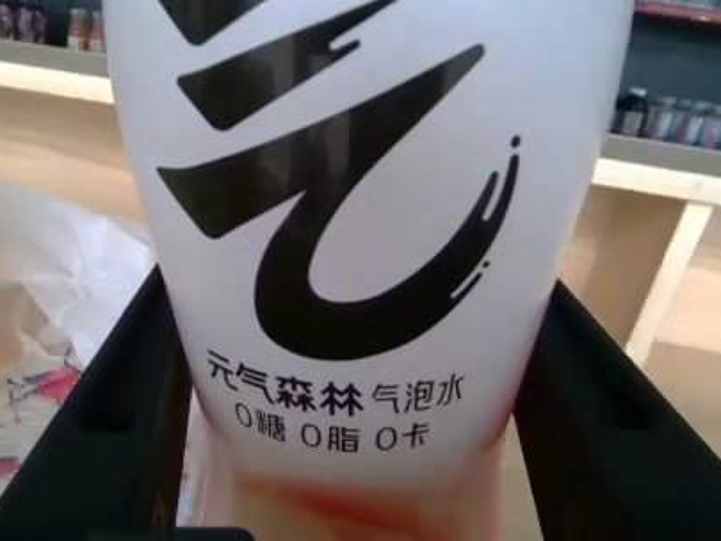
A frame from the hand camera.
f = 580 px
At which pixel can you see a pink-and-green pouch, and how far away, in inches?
No pink-and-green pouch in view, so I can't say.
Estimate, in the real 3D scene, the distance from the surface at x=449, y=365 to the surface at x=15, y=413. Use a full sentence.
From the surface at x=449, y=365 to the surface at x=15, y=413 it is 14.0in.
Give the pixel coordinates of a bottle.
x=371, y=207
